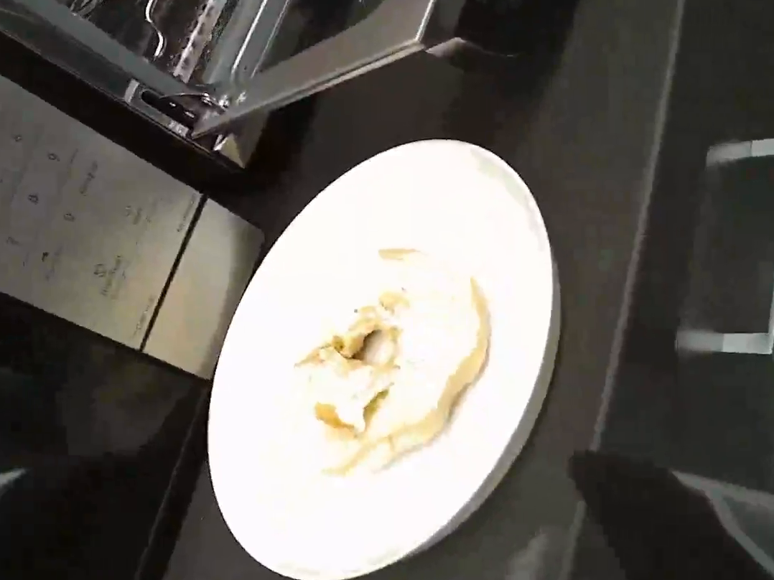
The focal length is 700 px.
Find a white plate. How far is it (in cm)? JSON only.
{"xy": [441, 196], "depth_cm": 28.7}
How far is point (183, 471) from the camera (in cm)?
34.0
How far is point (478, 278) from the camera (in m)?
0.260
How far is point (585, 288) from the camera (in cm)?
23.4
